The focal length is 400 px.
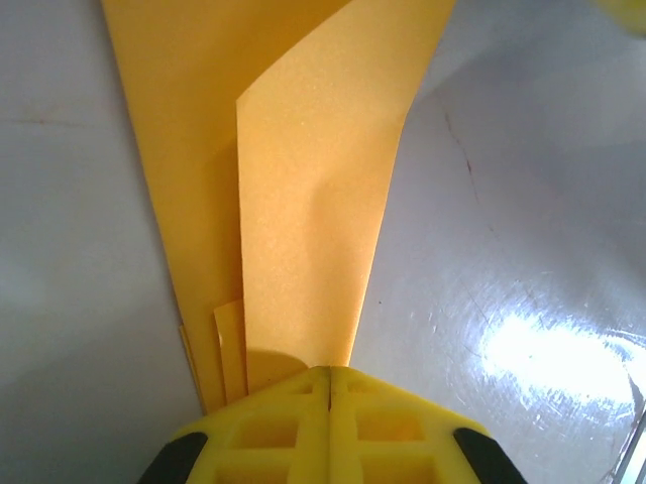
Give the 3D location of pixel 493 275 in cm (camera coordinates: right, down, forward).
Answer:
(5.6, 1.1, 13.2)

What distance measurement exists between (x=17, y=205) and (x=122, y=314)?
24mm

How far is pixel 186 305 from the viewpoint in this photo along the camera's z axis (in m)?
0.074

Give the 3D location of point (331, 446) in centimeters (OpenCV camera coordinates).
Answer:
(0.1, 3.2, 6.1)

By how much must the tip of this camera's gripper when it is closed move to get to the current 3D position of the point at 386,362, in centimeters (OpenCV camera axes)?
(1.5, -0.2, 1.3)

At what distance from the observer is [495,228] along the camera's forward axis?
13.1cm

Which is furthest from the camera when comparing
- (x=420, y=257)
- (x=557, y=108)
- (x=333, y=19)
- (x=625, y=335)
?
(x=625, y=335)

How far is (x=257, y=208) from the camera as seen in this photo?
7.9cm

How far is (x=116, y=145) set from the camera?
6.7cm

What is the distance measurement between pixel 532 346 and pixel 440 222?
0.074 m

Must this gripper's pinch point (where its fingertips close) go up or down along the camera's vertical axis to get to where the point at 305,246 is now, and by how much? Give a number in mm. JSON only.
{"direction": "up", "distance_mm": 34}

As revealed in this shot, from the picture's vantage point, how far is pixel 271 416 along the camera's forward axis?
71 mm

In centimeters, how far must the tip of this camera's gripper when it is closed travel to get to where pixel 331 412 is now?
2.4

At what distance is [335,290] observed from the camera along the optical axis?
9.2 centimetres

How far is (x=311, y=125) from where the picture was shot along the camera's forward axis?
0.085 meters

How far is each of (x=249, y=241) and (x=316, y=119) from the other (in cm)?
3.0

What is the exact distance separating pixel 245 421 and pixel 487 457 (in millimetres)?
39

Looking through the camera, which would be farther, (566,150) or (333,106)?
(566,150)

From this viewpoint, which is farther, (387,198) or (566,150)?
(566,150)

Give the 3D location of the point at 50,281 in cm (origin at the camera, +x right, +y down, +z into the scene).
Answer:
(-4.4, 0.7, 6.3)

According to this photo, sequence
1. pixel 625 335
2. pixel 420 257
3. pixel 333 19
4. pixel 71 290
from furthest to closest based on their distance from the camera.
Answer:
pixel 625 335, pixel 420 257, pixel 333 19, pixel 71 290

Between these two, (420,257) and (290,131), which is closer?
(290,131)

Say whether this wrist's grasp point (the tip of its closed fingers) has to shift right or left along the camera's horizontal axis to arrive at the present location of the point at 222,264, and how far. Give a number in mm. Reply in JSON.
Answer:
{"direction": "left", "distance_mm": 21}

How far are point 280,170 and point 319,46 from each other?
0.096ft

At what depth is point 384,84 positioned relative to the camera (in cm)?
9.7

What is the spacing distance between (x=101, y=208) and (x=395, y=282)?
0.234 feet

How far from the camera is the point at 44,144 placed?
61 mm
